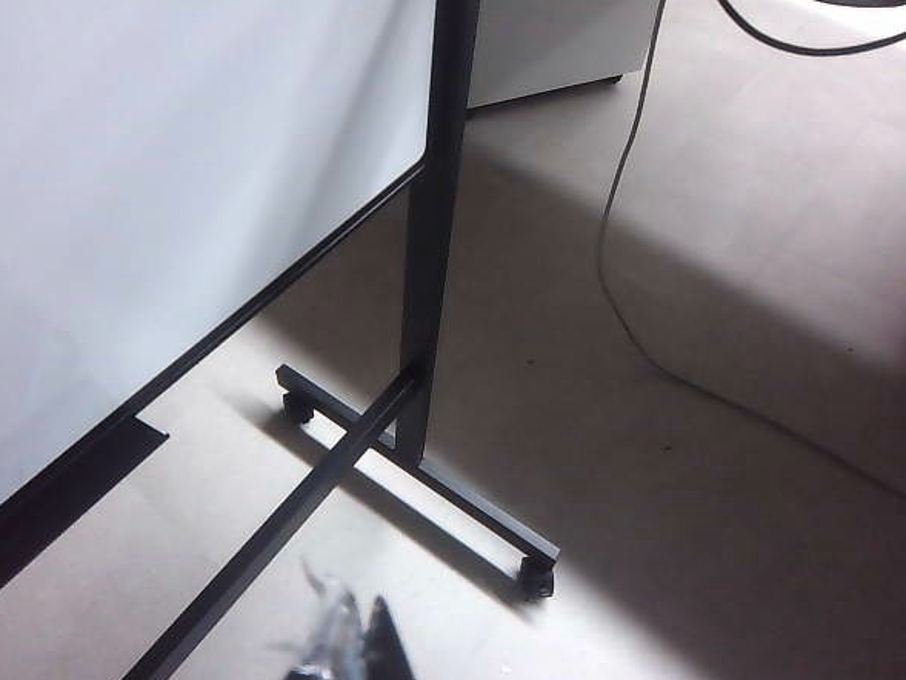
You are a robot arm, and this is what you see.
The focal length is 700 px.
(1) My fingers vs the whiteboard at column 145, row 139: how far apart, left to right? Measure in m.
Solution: left by 0.127
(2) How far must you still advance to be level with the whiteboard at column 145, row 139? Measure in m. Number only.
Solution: 0.271
